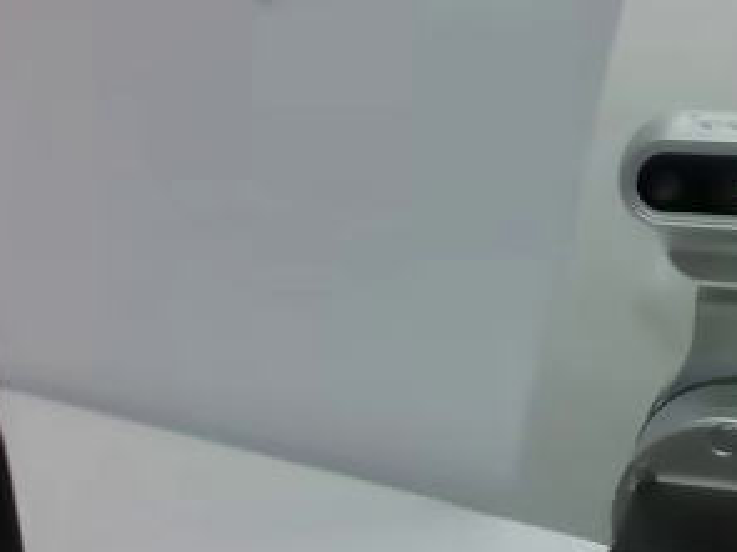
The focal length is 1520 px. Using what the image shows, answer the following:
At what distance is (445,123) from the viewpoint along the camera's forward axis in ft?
2.78

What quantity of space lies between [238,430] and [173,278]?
0.10 meters

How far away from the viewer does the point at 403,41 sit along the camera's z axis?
0.85 meters

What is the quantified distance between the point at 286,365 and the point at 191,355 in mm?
57

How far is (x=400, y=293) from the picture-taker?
0.86 m

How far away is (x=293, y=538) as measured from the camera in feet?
2.40

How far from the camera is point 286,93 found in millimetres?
864

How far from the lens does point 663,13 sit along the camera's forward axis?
5.492 ft

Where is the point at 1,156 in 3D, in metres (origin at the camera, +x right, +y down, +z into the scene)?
(-0.215, -0.070, 0.898)

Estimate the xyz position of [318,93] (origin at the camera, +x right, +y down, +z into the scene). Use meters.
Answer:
(-0.028, -0.103, 0.861)

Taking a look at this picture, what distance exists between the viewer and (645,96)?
169.2 centimetres

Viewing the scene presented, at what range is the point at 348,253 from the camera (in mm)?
864

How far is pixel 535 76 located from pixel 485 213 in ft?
0.26

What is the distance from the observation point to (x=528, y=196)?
842 millimetres

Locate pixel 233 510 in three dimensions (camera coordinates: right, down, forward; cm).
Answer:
(-6.7, 11.6, 75.1)

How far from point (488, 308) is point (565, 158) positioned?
9.4 centimetres

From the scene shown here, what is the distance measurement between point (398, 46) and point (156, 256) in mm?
185

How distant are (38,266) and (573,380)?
83.8 cm
